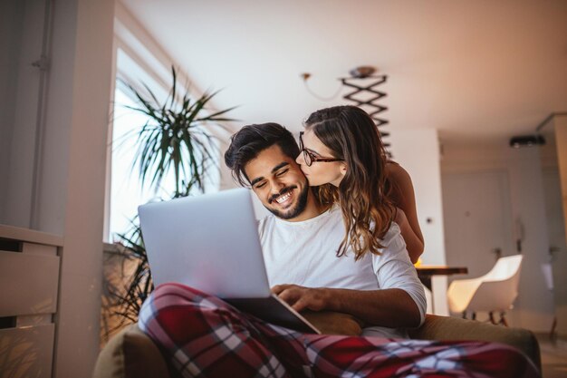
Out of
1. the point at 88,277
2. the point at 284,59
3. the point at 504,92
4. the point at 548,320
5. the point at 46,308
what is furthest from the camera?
the point at 548,320

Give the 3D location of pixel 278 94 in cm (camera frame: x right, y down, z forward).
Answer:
(-5, -100, 588)

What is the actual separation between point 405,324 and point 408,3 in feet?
10.1

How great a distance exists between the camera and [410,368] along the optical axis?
1024mm

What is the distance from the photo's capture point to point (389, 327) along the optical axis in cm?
143

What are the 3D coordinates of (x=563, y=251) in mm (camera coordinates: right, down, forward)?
(3419, 762, 6777)

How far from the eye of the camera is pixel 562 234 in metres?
6.99

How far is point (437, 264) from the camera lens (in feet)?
22.5

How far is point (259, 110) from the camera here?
20.9 feet

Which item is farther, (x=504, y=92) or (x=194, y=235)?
(x=504, y=92)

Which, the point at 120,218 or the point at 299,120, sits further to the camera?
the point at 299,120

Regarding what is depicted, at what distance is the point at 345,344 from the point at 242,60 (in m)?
4.13

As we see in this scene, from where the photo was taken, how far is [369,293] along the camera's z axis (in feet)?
4.57

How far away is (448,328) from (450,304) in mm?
4234

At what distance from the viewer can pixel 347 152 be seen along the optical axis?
5.44 ft

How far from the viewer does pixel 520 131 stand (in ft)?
24.0

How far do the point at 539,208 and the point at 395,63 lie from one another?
4.10 m

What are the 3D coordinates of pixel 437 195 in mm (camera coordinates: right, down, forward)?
(1924, 79, 6965)

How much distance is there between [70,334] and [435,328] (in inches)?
74.6

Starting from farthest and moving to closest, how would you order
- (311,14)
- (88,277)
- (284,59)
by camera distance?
(284,59) → (311,14) → (88,277)

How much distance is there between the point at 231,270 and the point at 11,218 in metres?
1.90

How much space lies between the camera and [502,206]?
805 cm

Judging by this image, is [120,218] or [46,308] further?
[120,218]
